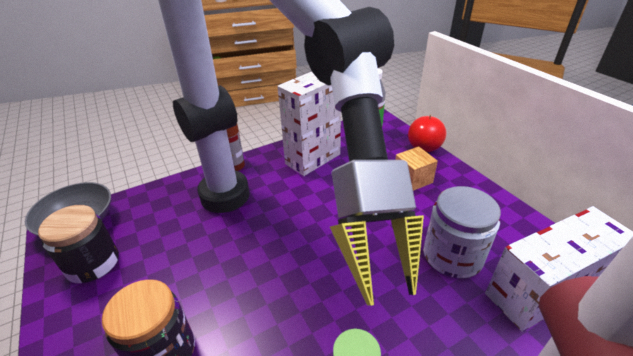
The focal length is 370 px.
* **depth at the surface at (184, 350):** 44.7 centimetres
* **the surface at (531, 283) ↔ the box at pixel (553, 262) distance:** 3.6 centimetres
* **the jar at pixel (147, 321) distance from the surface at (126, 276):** 20.5 centimetres
